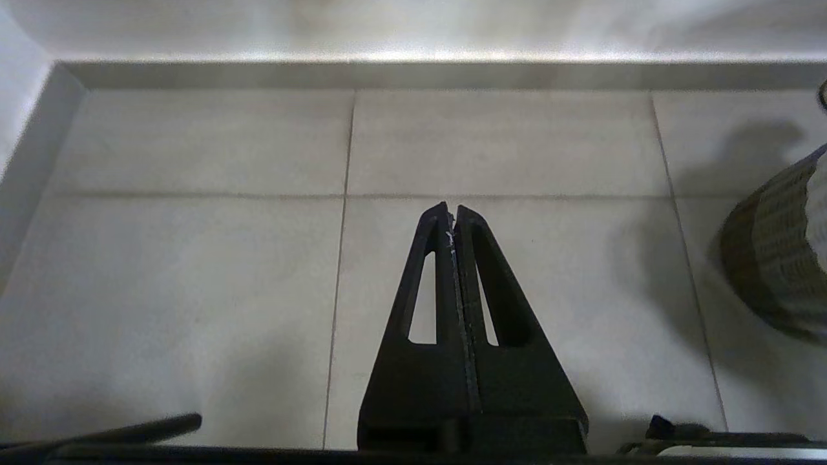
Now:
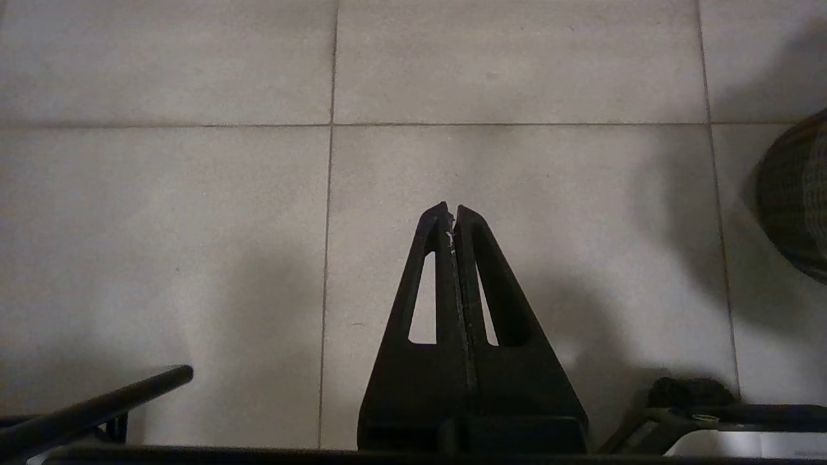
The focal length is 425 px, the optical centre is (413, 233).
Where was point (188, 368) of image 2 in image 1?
[197, 416]
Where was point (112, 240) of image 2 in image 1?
[140, 293]
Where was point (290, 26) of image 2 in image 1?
[313, 117]
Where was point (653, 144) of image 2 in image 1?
[626, 214]
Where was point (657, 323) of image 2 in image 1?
[644, 375]
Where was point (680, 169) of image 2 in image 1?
[651, 235]
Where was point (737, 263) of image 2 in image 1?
[712, 318]
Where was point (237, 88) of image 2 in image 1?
[265, 165]
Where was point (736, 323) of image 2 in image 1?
[720, 375]
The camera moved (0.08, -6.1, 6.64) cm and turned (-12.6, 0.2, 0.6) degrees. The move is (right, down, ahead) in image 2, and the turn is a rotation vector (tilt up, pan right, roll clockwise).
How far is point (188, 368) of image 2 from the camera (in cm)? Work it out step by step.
In image 1: (197, 416)
Lens distortion: small
With the camera's turn undone = (197, 416) rotated by (12.6, -0.2, -0.6) degrees = (211, 316)
Shift in y = 316 - 368 = -52 px
Pixels from centre = 316 - 233 = 83 px
Depth = (focal length * move down - pixels from centre * move ahead) / shift = (425 * (-6.1) - 83 * 6.64) / (-52) = (-2592.5 - 551.12) / (-52) = -3143.62 / (-52) = 60.5 cm
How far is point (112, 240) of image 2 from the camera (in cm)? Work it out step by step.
In image 1: (140, 293)
Lens distortion: small
With the camera's turn undone = (140, 293) rotated by (12.6, -0.2, -0.6) degrees = (140, 202)
Shift in y = 202 - 240 = -38 px
Pixels from centre = 202 - 233 = -31 px
Depth = (focal length * move down - pixels from centre * move ahead) / shift = (425 * (-6.1) - (-31) * 6.64) / (-38) = (-2592.5 - (-205.84)) / (-38) = -2386.66 / (-38) = 62.8 cm
